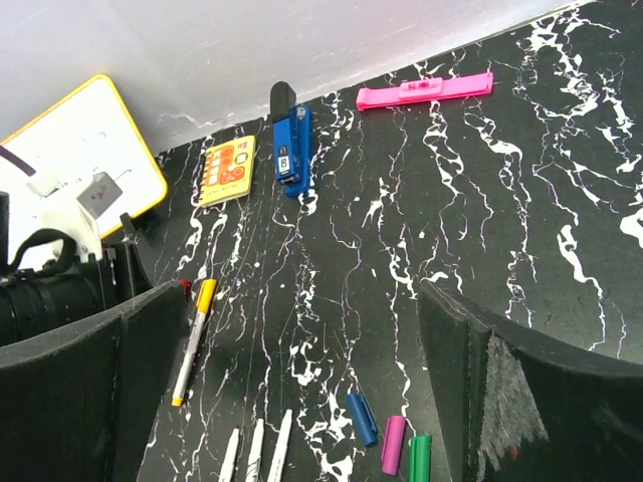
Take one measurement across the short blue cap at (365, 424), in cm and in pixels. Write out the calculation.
True size ≈ 4.2 cm
Endpoints: (353, 393), (373, 445)
Size in pixels = √((373 - 353)² + (445 - 393)²) = 56 px
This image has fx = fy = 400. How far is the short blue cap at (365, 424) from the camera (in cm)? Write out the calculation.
Depth = focal length · true size / size in pixels = 400 · 4.2 / 56 = 30.0 cm
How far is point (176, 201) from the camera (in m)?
0.582
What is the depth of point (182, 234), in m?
0.539
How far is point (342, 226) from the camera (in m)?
0.431
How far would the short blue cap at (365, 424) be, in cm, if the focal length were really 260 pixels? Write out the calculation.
Depth = focal length · true size / size in pixels = 260 · 4.2 / 56 = 19.5 cm
